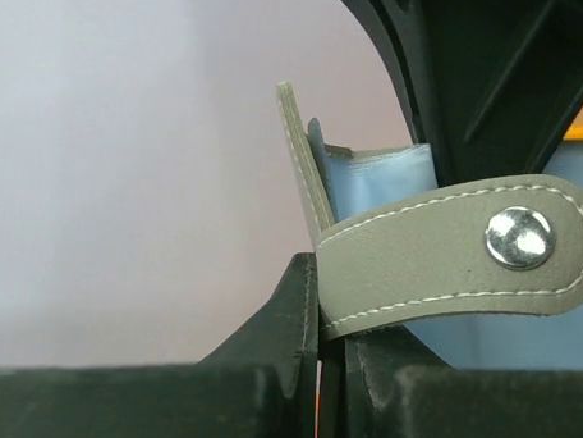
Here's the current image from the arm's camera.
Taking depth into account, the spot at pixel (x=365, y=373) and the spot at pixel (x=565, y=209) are 3.7 cm apart.
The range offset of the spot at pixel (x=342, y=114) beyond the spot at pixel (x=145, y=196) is 11.9 cm.
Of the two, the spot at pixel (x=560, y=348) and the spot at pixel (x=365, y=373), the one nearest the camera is the spot at pixel (x=365, y=373).
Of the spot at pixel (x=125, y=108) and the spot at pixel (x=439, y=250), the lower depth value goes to the spot at pixel (x=439, y=250).
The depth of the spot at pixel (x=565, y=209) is 7.6 cm.
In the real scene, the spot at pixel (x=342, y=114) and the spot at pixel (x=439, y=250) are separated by 83.0 cm, point to point.
